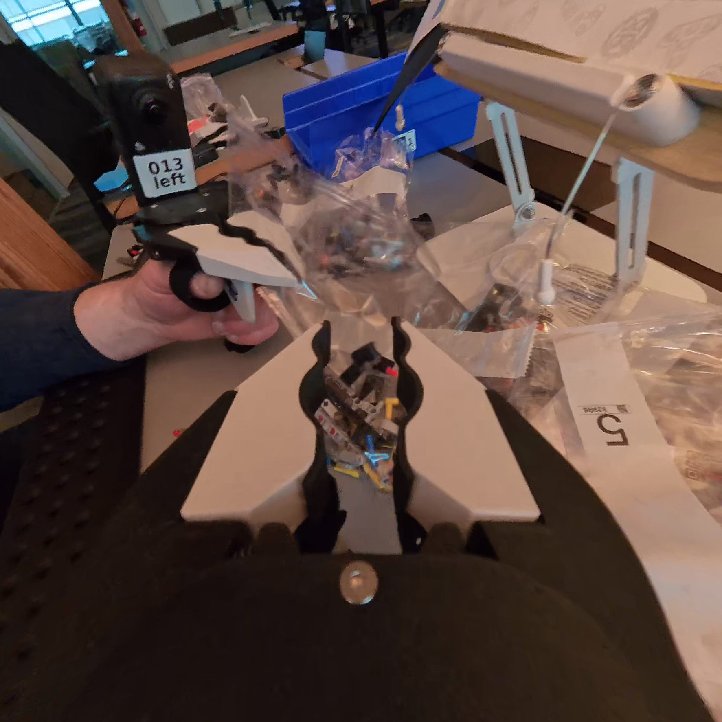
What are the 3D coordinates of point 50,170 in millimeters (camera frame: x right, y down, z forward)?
(-3256, -2003, 3416)

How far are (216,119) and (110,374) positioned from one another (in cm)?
74.4

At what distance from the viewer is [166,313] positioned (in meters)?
0.280

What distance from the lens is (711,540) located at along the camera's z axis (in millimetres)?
141

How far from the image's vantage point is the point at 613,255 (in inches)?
12.35

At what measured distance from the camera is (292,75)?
1053 mm

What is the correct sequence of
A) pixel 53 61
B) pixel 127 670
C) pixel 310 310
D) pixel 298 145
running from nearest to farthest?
pixel 127 670 → pixel 310 310 → pixel 298 145 → pixel 53 61

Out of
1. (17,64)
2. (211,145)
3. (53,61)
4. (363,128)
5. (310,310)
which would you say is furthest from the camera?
(53,61)

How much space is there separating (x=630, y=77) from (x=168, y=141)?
0.263 m

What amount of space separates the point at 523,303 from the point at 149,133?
11.81 inches

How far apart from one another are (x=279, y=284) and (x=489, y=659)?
0.170 m

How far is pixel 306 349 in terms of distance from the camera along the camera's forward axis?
0.111 meters

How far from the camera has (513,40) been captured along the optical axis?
19.2 cm

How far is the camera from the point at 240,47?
1.360m

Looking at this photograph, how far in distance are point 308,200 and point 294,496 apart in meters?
0.205

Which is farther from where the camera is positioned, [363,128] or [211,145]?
[211,145]

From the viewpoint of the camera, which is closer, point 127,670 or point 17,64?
point 127,670

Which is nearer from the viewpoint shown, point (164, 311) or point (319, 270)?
point (319, 270)

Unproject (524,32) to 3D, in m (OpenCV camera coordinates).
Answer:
(0.094, -0.188, 0.184)

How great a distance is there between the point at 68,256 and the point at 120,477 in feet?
2.159

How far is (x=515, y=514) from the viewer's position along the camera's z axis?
0.208 feet

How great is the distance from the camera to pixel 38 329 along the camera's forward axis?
0.308 metres

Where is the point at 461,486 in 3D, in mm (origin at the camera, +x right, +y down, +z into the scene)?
(21, 26, 68)
